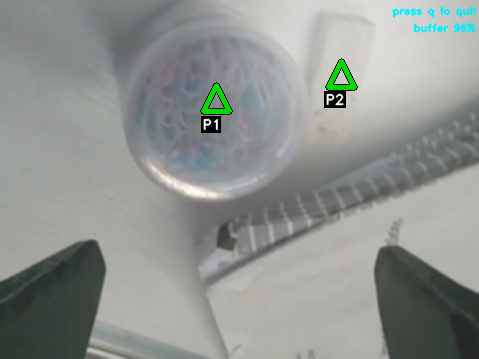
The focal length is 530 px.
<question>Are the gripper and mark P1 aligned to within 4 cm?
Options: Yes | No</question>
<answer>Yes</answer>
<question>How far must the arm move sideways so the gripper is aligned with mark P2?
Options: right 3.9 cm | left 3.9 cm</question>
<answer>right 3.9 cm</answer>
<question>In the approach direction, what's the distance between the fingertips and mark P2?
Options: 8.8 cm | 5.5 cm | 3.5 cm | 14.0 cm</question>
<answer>8.8 cm</answer>
